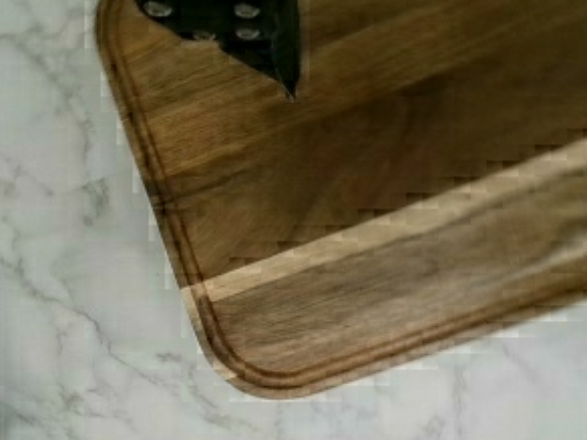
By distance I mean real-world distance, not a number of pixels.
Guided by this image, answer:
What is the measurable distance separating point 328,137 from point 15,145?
21.7cm

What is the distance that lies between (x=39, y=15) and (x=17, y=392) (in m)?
0.257

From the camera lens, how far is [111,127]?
0.432 meters

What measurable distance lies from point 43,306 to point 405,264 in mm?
242

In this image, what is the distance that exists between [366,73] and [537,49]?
4.27 inches

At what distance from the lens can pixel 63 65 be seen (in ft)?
1.436

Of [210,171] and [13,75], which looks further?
[13,75]

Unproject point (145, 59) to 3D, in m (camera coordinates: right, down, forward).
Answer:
(-0.098, -0.107, 0.418)

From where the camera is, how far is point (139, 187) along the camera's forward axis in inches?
16.75

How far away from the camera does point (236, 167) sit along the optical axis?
40.4cm

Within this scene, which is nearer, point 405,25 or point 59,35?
point 405,25

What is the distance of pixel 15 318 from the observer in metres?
0.427

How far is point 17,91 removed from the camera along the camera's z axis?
440mm

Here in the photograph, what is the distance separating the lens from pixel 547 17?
386mm

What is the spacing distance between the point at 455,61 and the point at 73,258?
283 mm

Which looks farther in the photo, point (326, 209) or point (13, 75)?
point (13, 75)

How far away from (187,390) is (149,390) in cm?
2.5

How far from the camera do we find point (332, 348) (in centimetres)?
38.6

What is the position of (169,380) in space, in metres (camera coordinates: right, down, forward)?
(-0.080, 0.105, 0.409)

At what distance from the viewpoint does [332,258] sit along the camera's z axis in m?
0.390

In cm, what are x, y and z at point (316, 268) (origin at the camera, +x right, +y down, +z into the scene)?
(1.5, 3.0, 39.0)
